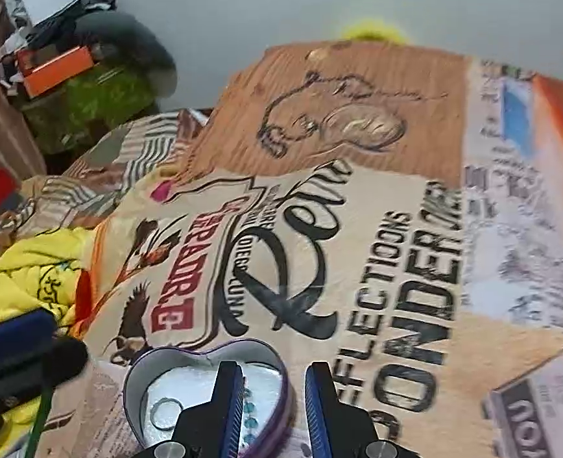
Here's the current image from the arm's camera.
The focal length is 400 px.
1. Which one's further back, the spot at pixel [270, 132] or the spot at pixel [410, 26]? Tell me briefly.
Probably the spot at pixel [410, 26].
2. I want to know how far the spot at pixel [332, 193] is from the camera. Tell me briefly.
385 mm or so.
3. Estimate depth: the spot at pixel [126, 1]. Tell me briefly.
Around 1492 mm.
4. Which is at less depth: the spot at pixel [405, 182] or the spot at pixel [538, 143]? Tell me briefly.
Pretty sure it's the spot at pixel [405, 182].
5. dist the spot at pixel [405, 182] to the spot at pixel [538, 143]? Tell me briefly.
roughly 267 mm
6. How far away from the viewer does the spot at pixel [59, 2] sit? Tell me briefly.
The spot at pixel [59, 2] sits about 1275 mm away.
